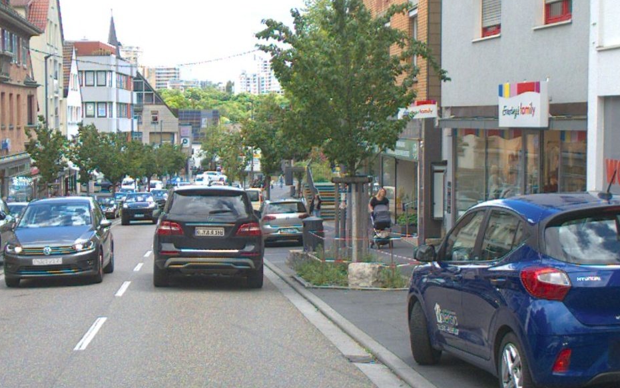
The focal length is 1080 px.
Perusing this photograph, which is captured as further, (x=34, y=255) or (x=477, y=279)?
(x=34, y=255)

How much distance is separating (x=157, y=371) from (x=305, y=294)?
27.9 ft

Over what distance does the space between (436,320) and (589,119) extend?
33.1 feet

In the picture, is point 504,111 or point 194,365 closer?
point 194,365

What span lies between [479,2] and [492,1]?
1.65 feet

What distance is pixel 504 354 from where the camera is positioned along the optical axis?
794cm

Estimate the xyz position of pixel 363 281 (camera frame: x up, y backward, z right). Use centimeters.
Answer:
(-138, -1813, 88)

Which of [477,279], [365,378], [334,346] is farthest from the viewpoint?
[334,346]

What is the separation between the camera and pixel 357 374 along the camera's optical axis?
943 cm

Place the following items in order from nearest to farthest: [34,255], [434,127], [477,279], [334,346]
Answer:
[477,279]
[334,346]
[34,255]
[434,127]

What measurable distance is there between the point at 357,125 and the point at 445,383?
1103 cm

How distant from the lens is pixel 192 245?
57.5 feet

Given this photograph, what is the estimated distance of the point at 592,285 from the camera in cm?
730

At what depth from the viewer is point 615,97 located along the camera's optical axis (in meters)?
18.0

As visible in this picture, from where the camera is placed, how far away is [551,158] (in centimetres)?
2471

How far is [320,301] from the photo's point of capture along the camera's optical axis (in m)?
16.0

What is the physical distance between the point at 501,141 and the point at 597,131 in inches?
332

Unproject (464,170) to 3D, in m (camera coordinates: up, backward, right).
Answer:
(0.55, -26.90, 3.78)

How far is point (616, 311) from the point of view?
287 inches

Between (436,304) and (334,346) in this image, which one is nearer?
(436,304)

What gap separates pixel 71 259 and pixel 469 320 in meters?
11.8

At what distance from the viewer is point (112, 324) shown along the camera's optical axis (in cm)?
1287

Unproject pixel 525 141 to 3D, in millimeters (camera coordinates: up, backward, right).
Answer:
(1011, -22281, 4358)
